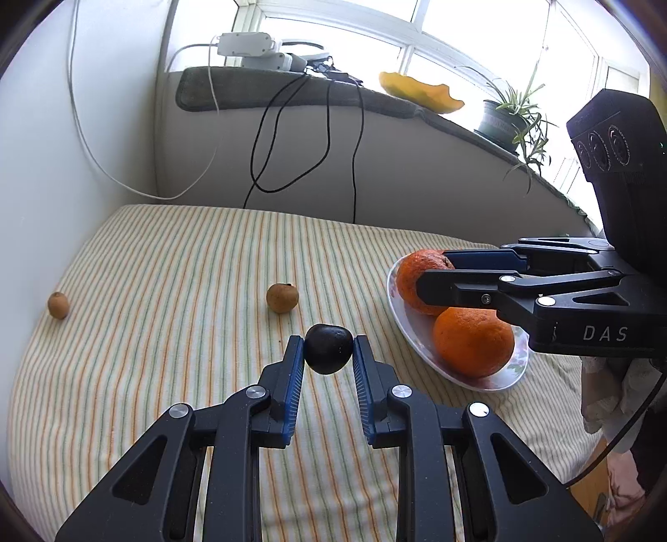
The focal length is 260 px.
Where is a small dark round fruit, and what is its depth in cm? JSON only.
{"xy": [328, 348], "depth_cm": 11.3}
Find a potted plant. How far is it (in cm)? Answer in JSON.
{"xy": [507, 121], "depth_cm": 41.6}
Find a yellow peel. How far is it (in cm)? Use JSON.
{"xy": [421, 92], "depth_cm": 36.5}
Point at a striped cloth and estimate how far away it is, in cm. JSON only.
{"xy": [188, 259], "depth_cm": 23.6}
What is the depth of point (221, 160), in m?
0.391
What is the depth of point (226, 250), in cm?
26.0
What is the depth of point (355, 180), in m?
0.465
